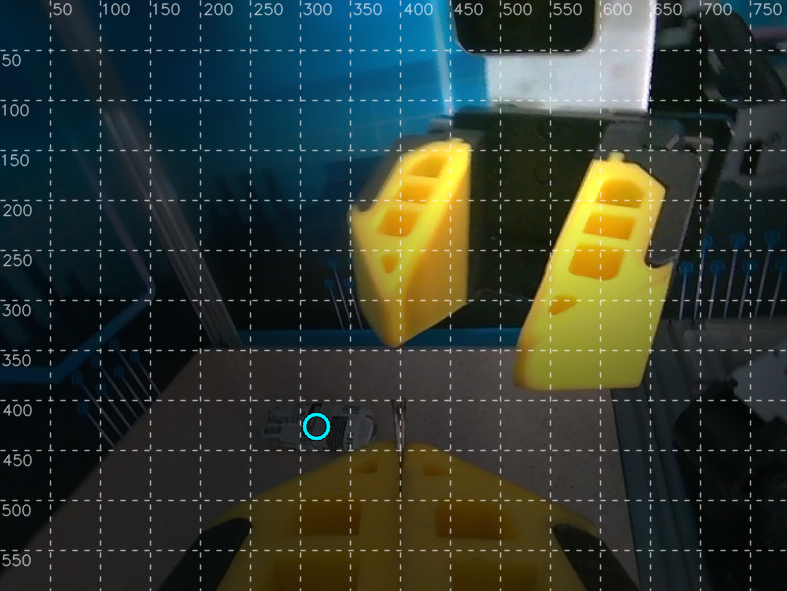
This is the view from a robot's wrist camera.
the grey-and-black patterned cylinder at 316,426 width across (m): 0.064
